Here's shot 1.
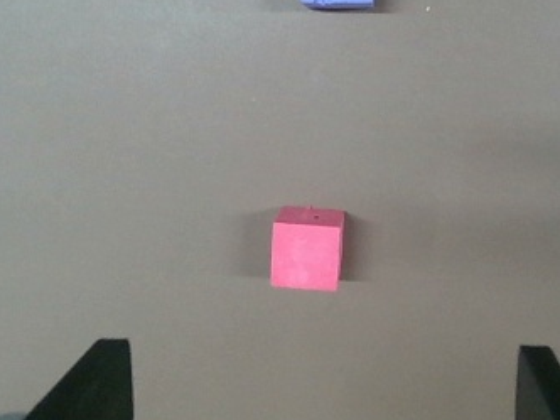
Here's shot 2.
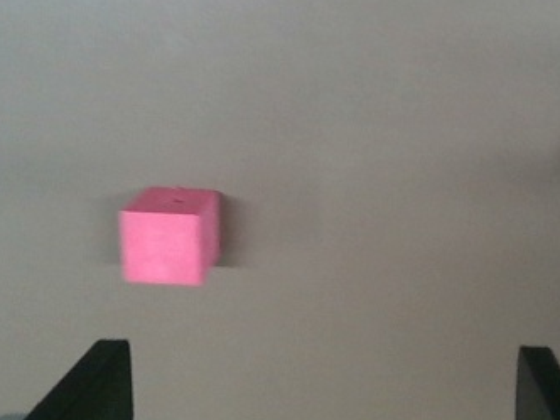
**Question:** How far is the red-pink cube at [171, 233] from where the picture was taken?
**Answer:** Estimated at 50.1 cm.

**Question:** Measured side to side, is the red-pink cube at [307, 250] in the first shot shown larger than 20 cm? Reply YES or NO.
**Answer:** NO.

